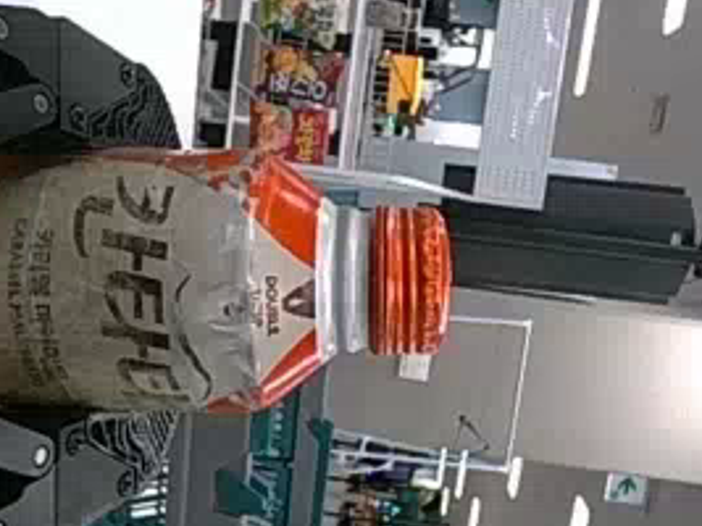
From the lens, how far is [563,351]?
2.302m

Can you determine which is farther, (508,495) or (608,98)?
(508,495)

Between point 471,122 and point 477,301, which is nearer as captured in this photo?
point 477,301

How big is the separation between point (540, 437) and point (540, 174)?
4.289 ft

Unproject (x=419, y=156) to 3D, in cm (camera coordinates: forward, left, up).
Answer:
(232.4, -28.2, 43.3)

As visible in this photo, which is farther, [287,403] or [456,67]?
[456,67]

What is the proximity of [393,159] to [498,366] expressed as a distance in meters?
0.960

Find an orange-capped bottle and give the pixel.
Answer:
(124, 287)

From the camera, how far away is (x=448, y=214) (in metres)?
1.568

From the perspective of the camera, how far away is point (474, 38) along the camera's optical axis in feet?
30.340

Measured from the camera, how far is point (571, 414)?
2324mm

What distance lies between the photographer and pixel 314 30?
1548mm

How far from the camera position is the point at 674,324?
2233 millimetres

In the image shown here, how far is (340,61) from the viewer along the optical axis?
156.4 centimetres

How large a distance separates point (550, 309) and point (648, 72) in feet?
10.021

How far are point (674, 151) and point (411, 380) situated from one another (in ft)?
8.602

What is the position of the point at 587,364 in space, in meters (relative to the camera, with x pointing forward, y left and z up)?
(2.293, -0.984, -0.421)

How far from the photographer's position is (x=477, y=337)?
234.4 cm
